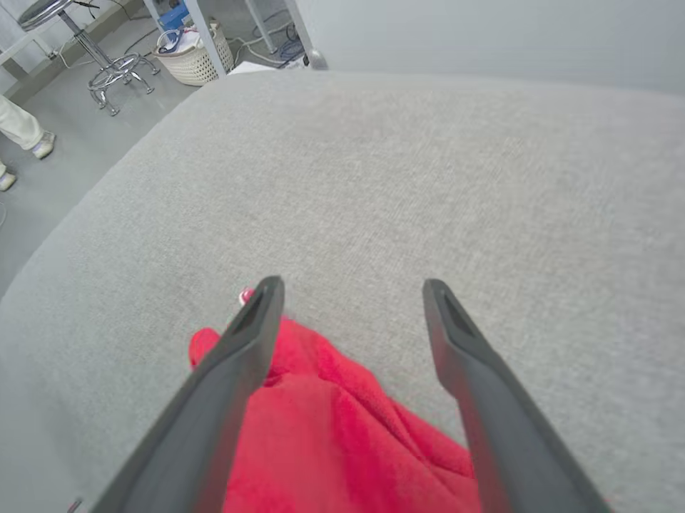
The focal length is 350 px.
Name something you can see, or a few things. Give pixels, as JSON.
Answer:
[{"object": "stool", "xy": [99, 57]}, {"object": "red cloth", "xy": [327, 442]}]

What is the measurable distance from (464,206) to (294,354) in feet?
0.513

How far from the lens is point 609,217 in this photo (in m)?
0.215

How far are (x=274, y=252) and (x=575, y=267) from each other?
21.1 cm

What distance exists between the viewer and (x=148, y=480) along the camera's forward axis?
52 millimetres

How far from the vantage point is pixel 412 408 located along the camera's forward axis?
196 millimetres

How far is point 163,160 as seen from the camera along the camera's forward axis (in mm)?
445

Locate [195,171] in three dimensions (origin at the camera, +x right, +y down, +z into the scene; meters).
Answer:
(-0.168, -0.098, 0.399)

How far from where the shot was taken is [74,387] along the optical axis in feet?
1.003

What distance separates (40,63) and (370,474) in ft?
10.593

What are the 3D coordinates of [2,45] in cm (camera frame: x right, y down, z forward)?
(-214.5, -133.2, 206.4)

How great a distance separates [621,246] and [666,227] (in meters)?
0.029

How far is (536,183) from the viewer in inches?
9.65

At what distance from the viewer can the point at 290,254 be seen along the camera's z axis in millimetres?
281

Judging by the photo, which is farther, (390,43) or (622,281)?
(390,43)

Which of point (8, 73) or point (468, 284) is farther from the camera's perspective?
point (8, 73)

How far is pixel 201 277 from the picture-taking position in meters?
0.305

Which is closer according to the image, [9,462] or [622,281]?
[622,281]
